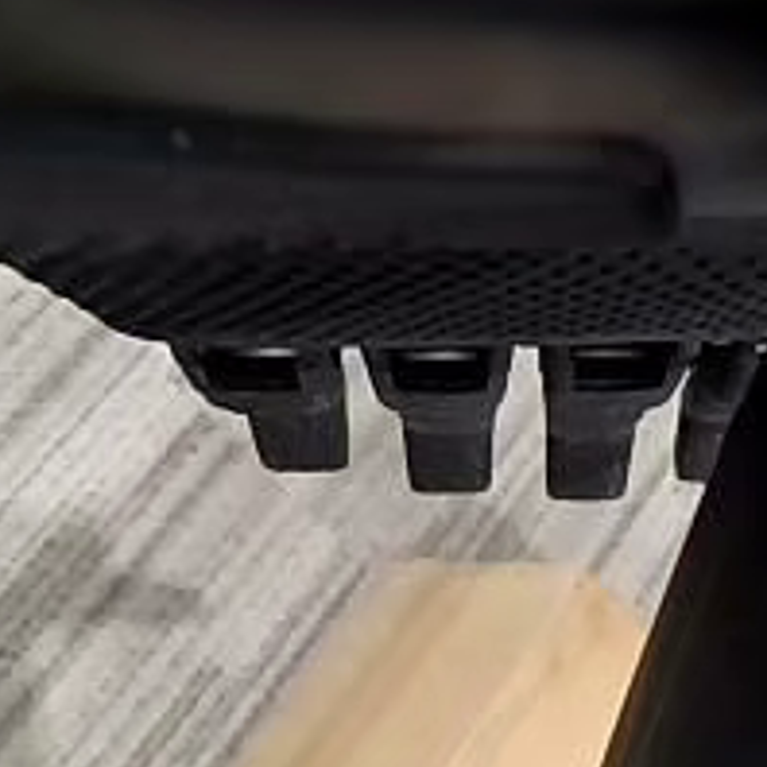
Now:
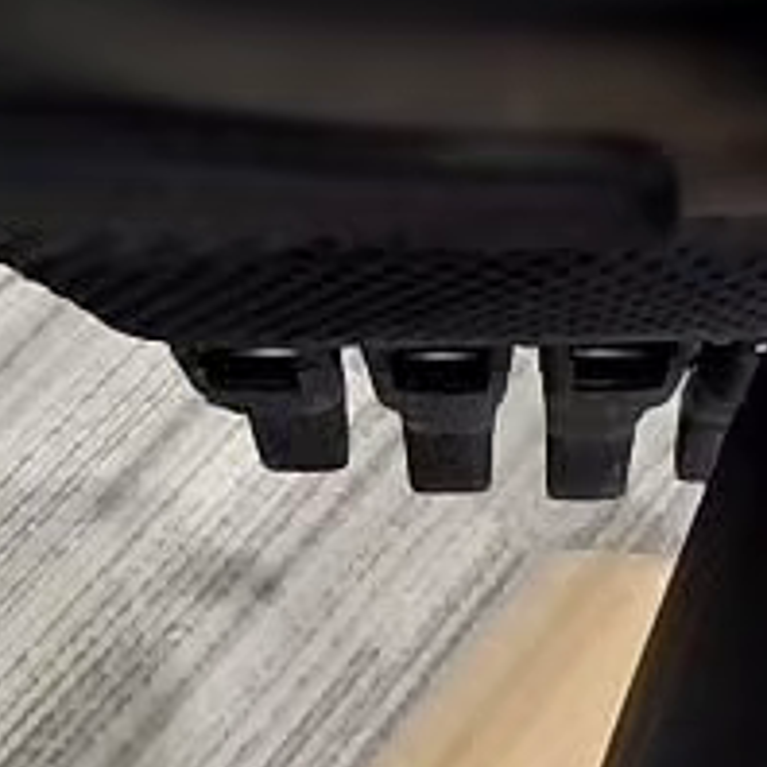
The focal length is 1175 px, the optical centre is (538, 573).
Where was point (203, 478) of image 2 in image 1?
[24, 501]
